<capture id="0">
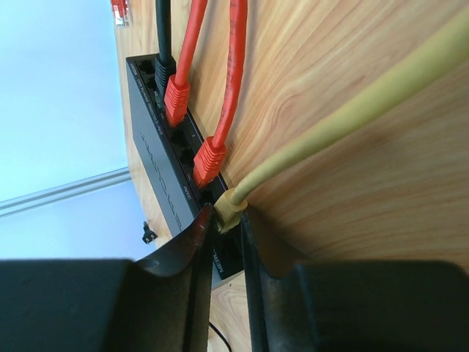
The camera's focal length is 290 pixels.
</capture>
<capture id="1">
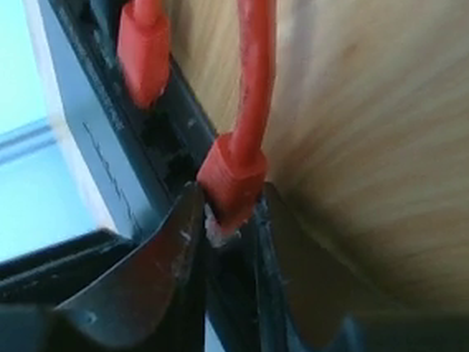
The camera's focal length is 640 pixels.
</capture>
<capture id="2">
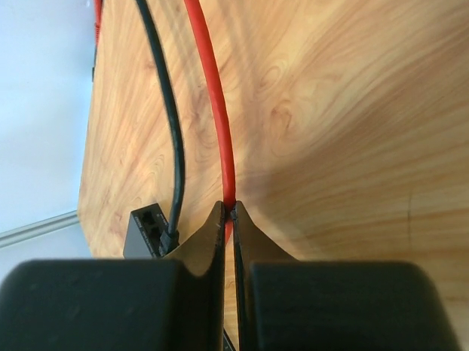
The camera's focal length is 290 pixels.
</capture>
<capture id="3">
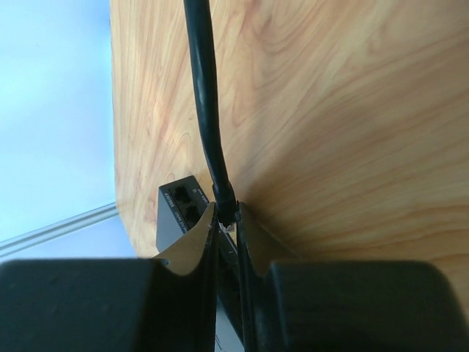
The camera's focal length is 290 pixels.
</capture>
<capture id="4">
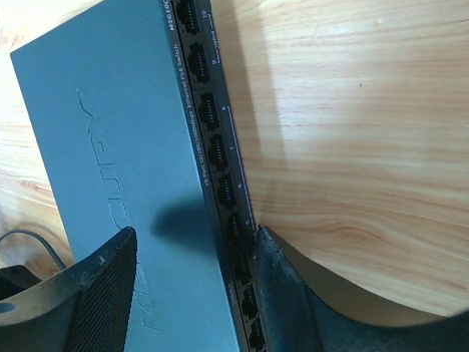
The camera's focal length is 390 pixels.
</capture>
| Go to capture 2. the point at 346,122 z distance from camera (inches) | 3.9 |
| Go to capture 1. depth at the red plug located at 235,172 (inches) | 5.1 |
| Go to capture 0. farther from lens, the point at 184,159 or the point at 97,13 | point at 97,13 |
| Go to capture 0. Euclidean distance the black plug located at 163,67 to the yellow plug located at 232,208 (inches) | 3.2 |
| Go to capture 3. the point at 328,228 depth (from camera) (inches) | 3.9 |
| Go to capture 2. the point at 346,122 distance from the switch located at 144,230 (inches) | 7.7 |
